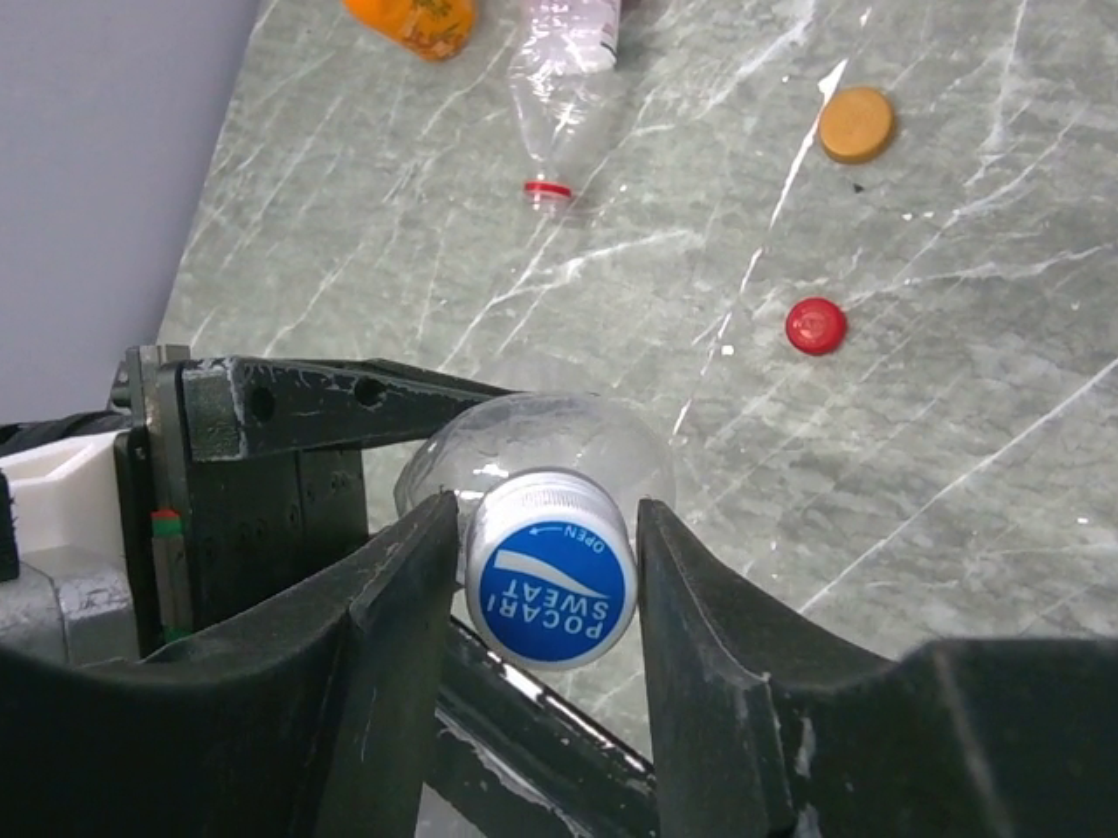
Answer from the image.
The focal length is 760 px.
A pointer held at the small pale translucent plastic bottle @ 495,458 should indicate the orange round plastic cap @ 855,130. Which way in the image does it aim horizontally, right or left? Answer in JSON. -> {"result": "right"}
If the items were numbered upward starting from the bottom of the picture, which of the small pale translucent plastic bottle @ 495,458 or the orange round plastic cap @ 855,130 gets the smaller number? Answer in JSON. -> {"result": "the small pale translucent plastic bottle"}
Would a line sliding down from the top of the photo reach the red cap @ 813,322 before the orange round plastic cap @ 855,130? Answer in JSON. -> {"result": "no"}
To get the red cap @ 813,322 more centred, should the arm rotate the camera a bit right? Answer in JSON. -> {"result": "yes"}
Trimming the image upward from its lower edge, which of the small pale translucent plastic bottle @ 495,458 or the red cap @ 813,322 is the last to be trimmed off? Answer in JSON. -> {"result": "the red cap"}
